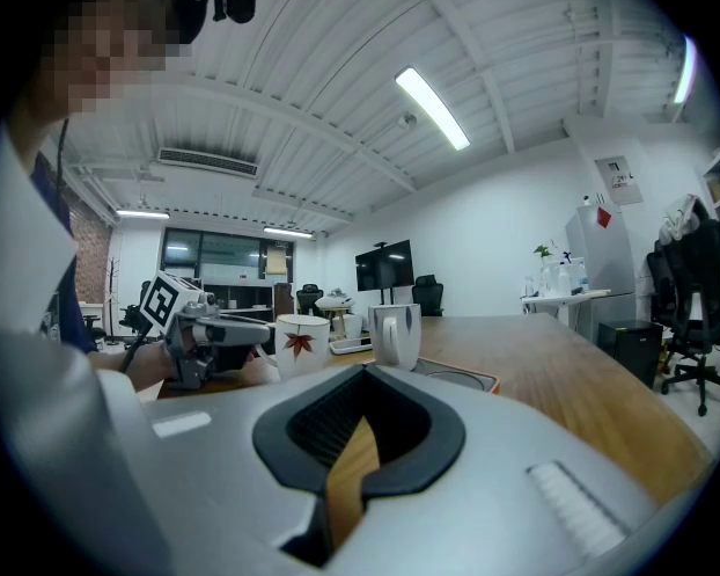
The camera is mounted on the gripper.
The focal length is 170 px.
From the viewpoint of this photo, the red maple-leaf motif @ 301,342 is 23 cm away.
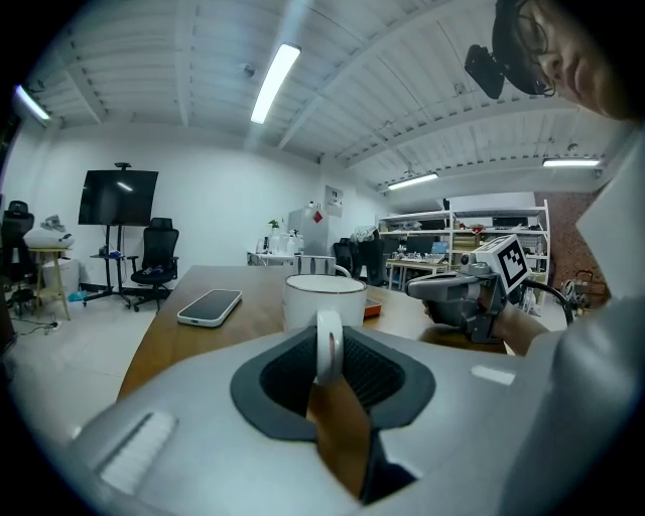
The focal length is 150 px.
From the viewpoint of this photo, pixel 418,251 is 285 cm away.
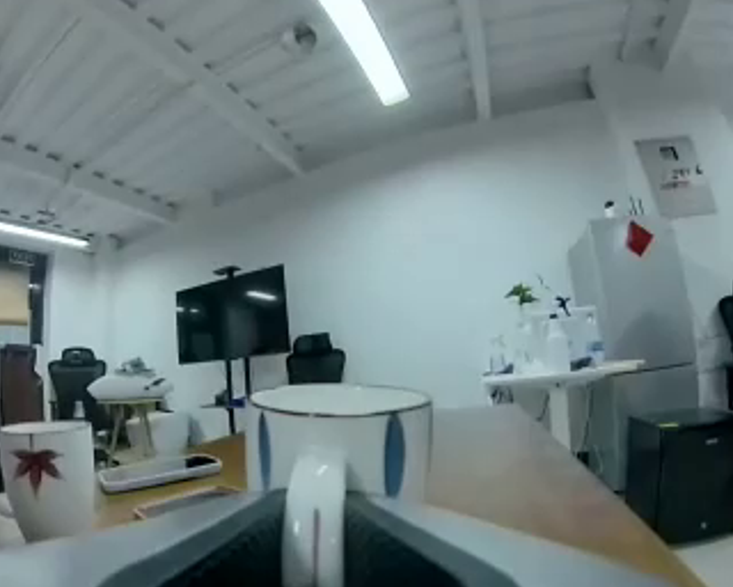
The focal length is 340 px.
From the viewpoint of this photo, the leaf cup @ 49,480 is 16 cm away.
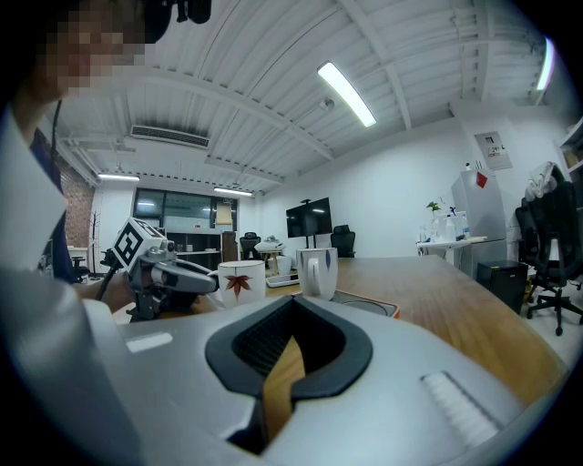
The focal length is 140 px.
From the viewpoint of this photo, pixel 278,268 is 320 cm away.
